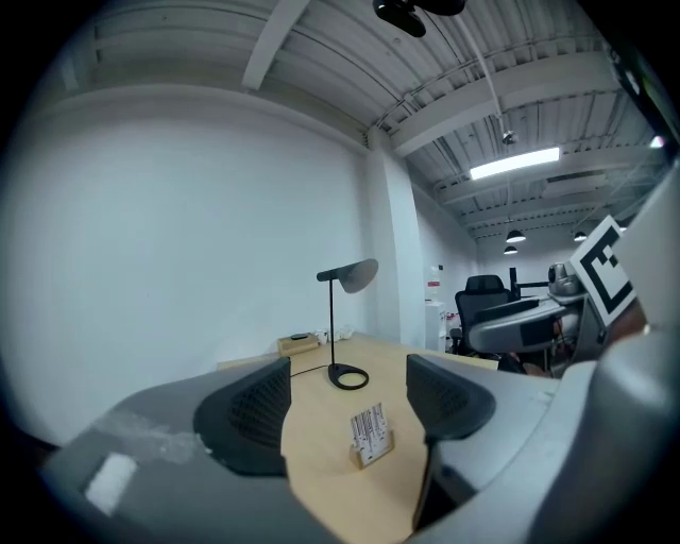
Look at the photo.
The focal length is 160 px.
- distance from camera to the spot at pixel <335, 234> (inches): 48.5
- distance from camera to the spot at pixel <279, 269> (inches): 37.3
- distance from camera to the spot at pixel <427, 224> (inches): 93.1
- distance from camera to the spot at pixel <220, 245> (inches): 29.1
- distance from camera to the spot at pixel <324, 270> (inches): 45.3
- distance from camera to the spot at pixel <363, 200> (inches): 58.2
